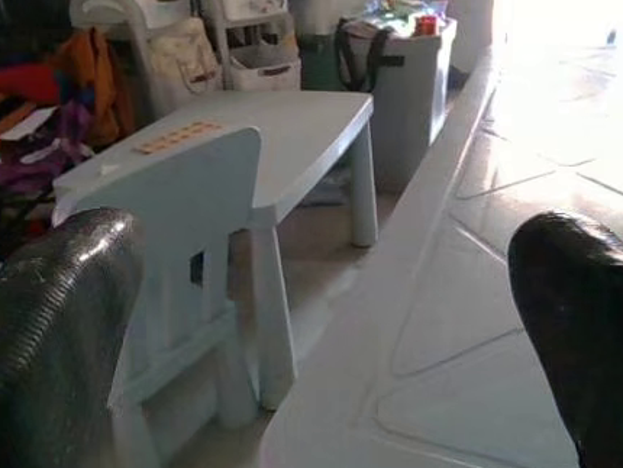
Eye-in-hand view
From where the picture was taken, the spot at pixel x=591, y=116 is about 522 mm away.
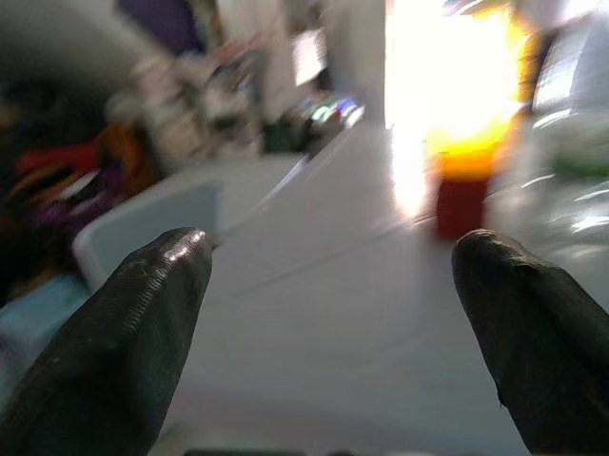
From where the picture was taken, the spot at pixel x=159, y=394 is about 70 mm away.
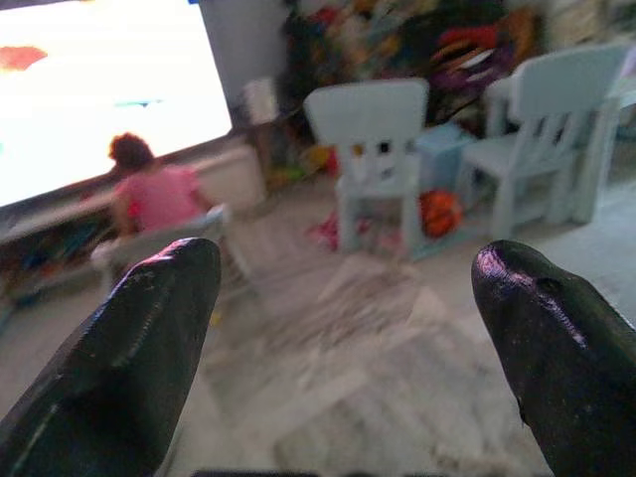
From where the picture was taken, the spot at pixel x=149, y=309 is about 66 mm away.
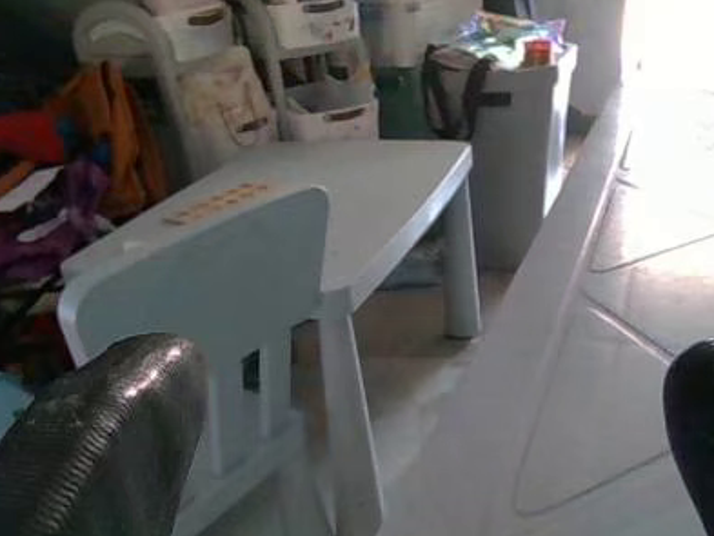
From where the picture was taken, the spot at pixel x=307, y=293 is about 936 mm away.
